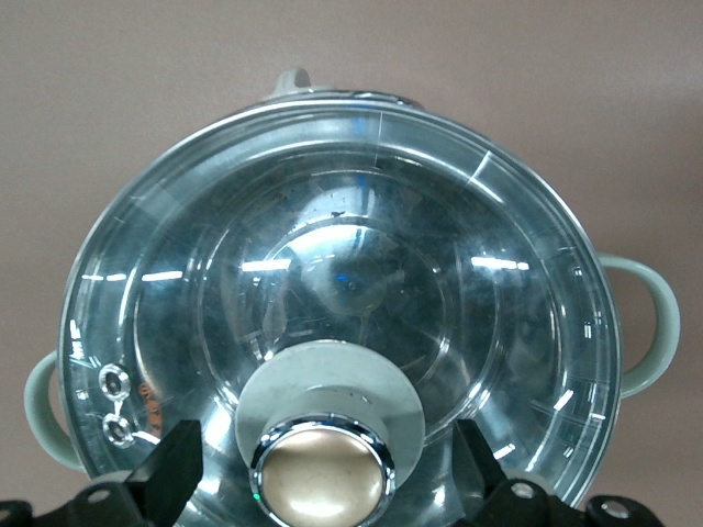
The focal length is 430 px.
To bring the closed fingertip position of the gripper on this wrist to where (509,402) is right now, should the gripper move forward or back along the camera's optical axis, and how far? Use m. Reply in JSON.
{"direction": "forward", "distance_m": 0.031}

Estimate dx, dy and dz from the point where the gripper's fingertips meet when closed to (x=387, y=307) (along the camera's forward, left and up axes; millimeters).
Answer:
(34, -25, 44)

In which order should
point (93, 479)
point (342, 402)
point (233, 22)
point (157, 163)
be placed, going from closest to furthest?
point (342, 402)
point (157, 163)
point (93, 479)
point (233, 22)

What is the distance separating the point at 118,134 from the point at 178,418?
8.10 inches

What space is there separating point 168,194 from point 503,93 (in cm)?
22.6

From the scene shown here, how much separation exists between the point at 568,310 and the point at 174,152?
0.554 feet

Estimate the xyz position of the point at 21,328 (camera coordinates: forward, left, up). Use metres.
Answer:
(0.326, 0.257, -0.047)

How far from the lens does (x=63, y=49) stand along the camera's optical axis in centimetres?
28.4

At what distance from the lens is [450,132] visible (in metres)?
0.157

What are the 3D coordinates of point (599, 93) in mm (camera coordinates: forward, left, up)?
(283, -164, 117)

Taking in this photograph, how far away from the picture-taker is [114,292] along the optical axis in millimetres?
182

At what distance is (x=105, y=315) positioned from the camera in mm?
183

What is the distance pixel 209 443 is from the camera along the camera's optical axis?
0.209 meters

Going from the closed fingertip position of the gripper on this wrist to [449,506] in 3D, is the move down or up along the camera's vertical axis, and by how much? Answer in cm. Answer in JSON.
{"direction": "down", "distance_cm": 4.8}

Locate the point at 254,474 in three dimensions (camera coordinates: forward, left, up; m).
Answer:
(0.137, 0.033, -0.067)

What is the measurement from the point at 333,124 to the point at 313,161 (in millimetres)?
19

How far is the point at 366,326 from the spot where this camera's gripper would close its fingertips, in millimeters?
52

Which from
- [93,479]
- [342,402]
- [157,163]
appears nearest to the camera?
[342,402]

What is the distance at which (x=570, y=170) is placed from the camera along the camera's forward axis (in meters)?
0.293

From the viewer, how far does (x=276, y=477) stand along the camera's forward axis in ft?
0.443

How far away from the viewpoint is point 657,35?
10.81 inches

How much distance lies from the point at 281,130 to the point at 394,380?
4.06 inches

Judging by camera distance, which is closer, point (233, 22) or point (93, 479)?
point (93, 479)

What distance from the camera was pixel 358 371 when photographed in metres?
0.154

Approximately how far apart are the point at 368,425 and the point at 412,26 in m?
0.254

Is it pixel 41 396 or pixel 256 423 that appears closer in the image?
pixel 256 423

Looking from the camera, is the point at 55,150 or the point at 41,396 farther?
the point at 55,150
